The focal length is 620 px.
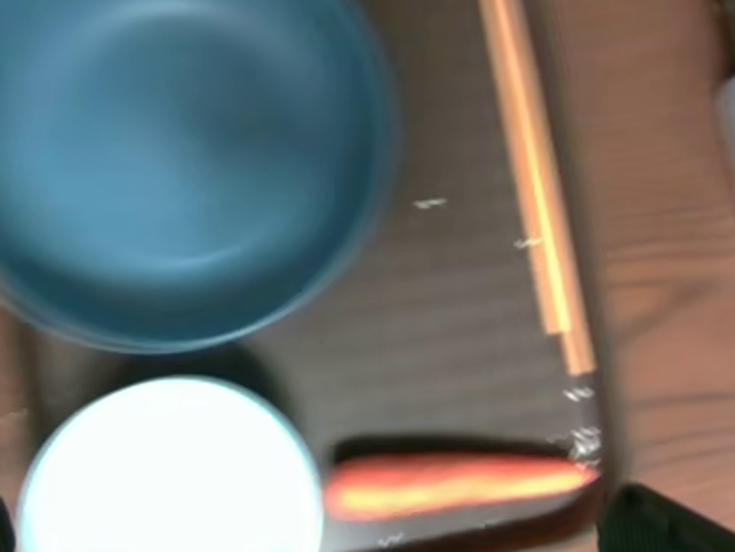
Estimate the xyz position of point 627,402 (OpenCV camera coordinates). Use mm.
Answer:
(139, 69, 347)

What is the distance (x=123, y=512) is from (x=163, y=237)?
14.0 centimetres

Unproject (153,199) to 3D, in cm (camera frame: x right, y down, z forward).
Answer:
(-11.1, -4.0, 31.3)

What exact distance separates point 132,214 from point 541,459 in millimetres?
245

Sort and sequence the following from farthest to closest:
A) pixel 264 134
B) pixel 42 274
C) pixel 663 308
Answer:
1. pixel 663 308
2. pixel 264 134
3. pixel 42 274

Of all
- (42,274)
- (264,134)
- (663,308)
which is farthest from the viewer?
(663,308)

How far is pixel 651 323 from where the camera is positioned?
355 mm

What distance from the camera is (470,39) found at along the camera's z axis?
1.155 ft

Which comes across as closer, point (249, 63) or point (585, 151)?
point (249, 63)

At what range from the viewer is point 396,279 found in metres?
0.332

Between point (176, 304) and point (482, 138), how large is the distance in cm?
18.6

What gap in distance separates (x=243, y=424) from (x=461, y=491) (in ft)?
0.372

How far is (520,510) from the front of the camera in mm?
330

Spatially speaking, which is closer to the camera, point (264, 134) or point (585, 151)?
point (264, 134)

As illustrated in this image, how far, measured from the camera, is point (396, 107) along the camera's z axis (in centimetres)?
34.1

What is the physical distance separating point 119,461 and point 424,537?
16.1 cm

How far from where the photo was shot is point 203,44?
32.6cm

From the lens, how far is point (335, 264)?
0.932 feet

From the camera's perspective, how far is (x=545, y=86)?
1.173 feet

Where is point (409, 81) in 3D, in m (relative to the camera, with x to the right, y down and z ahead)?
(0.022, -0.105, 0.344)

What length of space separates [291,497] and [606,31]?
1.007 feet

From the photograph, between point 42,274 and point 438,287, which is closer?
point 42,274

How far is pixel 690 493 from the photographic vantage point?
348mm
